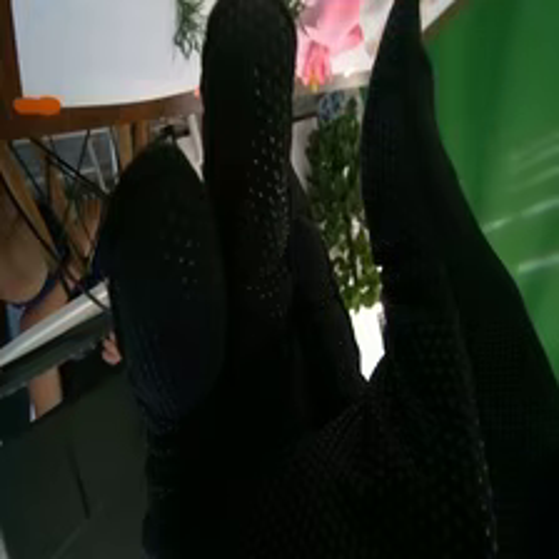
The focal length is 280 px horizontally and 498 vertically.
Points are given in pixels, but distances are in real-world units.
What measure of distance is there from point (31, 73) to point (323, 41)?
0.611 feet

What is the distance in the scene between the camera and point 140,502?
2.245 ft

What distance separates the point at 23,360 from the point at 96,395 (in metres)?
0.14

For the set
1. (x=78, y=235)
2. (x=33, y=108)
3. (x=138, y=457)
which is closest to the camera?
(x=33, y=108)

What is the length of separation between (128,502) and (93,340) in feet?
0.76

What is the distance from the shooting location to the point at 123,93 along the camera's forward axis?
0.18 m

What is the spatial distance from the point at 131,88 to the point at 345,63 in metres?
0.23

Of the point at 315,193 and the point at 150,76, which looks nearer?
the point at 150,76

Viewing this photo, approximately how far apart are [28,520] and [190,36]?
26.40 inches

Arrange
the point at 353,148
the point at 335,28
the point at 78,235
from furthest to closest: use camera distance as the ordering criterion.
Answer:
1. the point at 353,148
2. the point at 78,235
3. the point at 335,28

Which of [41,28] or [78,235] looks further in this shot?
[78,235]

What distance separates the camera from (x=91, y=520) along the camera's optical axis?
611mm

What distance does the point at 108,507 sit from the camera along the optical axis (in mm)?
636

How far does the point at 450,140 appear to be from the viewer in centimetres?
106.4

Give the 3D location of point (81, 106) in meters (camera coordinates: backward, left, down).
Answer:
(-0.174, 0.125, -0.060)

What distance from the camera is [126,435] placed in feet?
2.23

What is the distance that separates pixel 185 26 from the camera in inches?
6.55

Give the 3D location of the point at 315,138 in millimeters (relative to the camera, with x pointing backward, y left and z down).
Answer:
(-3142, -371, -874)

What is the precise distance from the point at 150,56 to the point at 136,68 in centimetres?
1.1

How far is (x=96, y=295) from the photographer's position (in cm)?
56.4

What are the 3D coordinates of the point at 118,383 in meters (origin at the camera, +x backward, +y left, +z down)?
(-0.683, 0.399, 0.144)

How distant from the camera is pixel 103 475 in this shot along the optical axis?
2.089 feet

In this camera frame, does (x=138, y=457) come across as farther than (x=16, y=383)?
Yes
